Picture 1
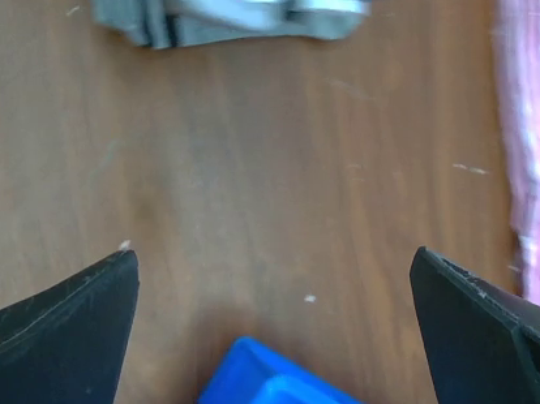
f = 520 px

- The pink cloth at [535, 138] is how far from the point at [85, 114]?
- 34.1 cm
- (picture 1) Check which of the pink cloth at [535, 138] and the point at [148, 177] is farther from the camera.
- the pink cloth at [535, 138]
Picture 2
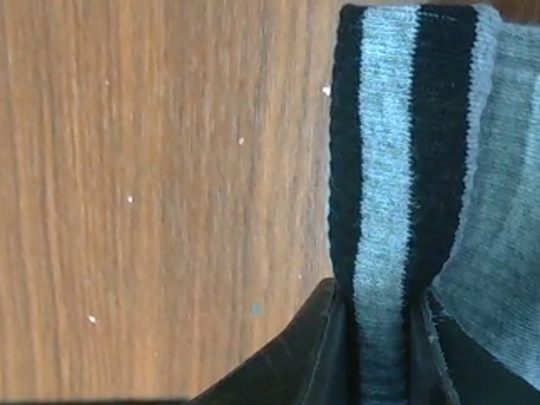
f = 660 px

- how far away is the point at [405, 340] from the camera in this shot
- 12.6 cm
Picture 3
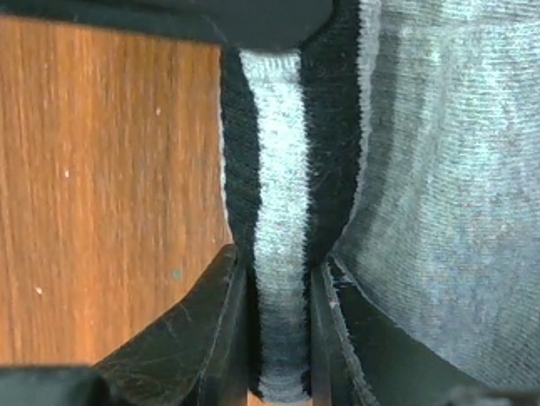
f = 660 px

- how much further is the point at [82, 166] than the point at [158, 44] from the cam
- 3.0 cm
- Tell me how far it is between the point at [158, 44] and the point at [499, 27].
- 9.6 cm
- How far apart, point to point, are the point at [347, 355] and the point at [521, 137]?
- 5.5 cm
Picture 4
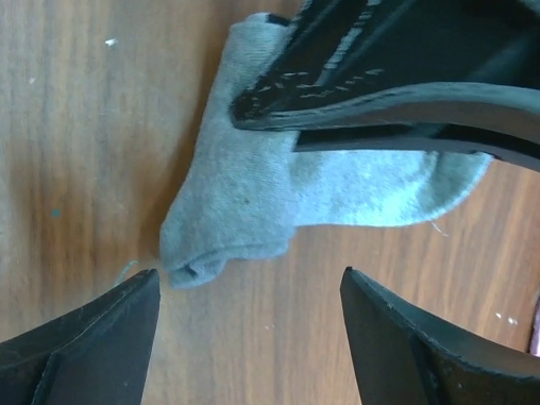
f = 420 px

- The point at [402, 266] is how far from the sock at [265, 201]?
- 13.4 cm
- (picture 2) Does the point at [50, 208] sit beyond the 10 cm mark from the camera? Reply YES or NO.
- YES
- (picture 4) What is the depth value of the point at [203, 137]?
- 15.9 cm
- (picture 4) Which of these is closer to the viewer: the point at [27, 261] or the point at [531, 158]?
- the point at [531, 158]
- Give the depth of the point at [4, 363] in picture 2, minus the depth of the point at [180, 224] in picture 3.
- 8.4 cm
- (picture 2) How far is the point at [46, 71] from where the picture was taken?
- 22.1 cm
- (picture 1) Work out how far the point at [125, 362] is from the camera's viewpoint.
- 34.5 cm
